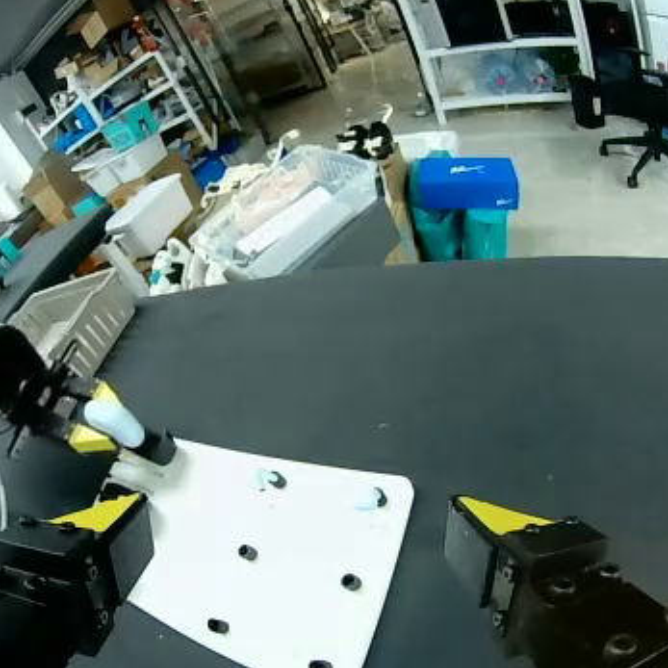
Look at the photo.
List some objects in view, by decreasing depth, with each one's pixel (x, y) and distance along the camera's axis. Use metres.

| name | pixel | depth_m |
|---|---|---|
| cardboard box | [97, 72] | 2.850 |
| cardboard box | [52, 187] | 2.832 |
| cardboard box | [393, 168] | 1.192 |
| teal bin | [486, 235] | 1.149 |
| clear plastic bin | [276, 222] | 0.849 |
| white plastic basket | [93, 310] | 0.536 |

